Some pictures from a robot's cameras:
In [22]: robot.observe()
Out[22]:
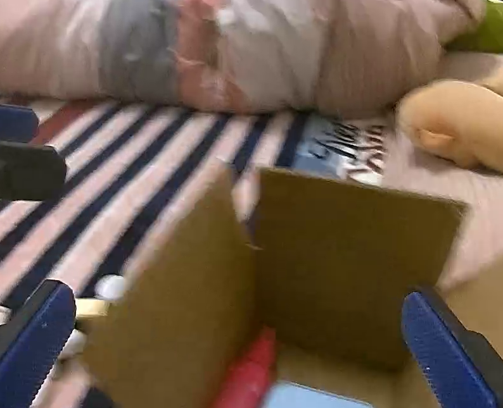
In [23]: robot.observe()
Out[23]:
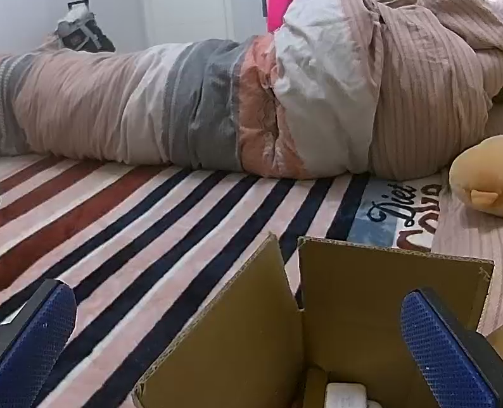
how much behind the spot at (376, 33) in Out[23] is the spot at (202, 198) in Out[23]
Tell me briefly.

The gap is 14.6 centimetres.

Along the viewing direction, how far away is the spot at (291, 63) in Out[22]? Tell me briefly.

That's 58.0 centimetres.

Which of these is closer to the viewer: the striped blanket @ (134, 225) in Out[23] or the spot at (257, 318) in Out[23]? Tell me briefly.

The spot at (257, 318) in Out[23] is in front.

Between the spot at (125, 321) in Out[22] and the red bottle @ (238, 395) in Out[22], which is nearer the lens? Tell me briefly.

The spot at (125, 321) in Out[22] is closest.

